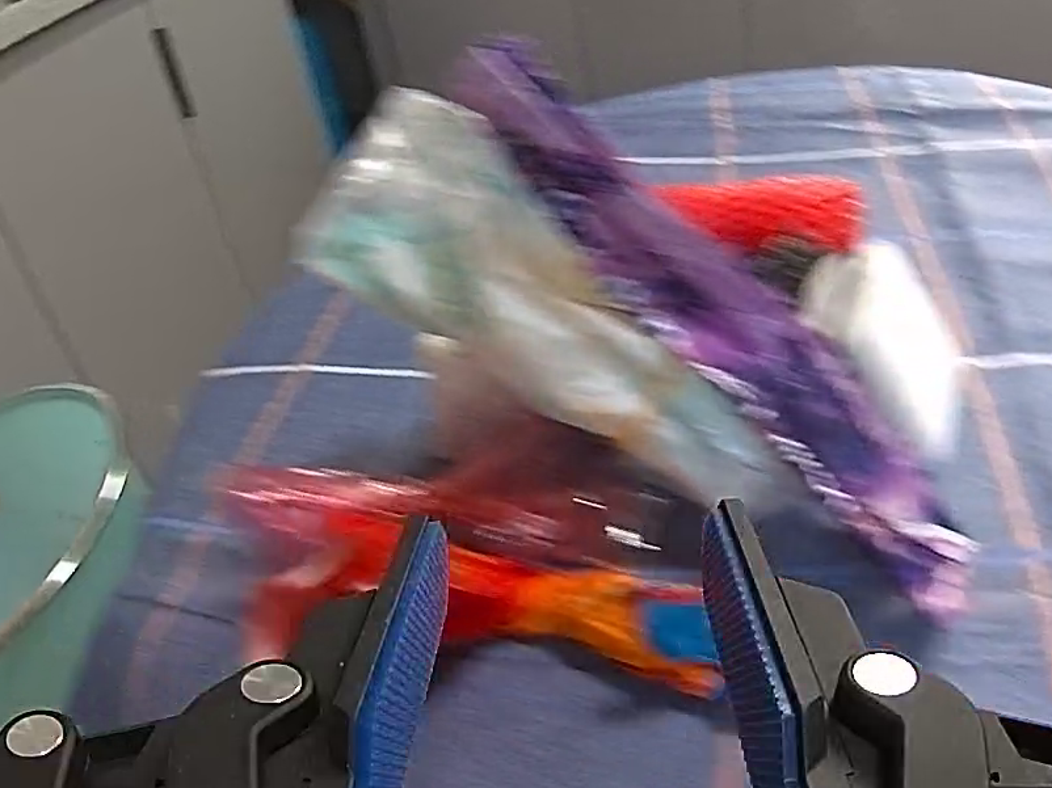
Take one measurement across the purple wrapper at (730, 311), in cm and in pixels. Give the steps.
Physical span ~ 3.0 cm
Edges: (683, 358), (760, 282)
Span in the image = sqrt((760 - 683)**2 + (358 - 282)**2) = 108 px
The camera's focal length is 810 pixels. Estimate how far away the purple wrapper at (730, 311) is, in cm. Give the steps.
Depth = focal length * physical span / span in the image = 810 * 3.0 / 108 = 22.5 cm
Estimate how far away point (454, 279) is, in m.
0.20
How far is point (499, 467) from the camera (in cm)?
23.4
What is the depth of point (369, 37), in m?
1.82
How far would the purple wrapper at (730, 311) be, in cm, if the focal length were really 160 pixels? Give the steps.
Depth = focal length * physical span / span in the image = 160 * 3.0 / 108 = 4.4 cm
